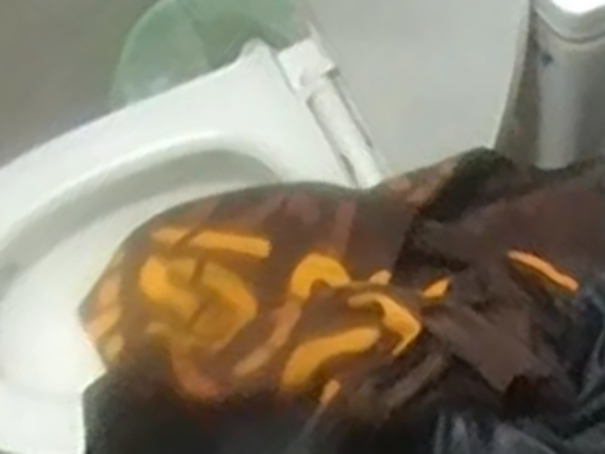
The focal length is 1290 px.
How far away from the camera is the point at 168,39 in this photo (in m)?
1.567

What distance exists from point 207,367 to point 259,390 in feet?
0.091

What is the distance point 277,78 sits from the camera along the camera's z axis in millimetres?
1275

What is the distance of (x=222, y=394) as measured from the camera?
2.037 feet

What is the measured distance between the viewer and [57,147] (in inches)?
51.66

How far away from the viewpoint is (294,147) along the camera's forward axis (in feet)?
4.152

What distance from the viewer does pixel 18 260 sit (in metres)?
1.287

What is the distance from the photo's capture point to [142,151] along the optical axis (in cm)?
130.4

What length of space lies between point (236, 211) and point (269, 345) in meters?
0.106

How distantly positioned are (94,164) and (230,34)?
354 mm

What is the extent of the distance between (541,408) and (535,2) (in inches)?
14.78

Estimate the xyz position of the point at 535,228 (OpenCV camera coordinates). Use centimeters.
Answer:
(13.0, 0.1, 71.2)

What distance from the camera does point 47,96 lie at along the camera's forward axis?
162.5 centimetres

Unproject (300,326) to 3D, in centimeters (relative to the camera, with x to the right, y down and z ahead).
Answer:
(-0.1, 4.7, 61.2)

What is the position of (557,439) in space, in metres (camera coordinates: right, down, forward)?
(0.115, 0.096, 0.574)

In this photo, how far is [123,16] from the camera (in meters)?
1.566
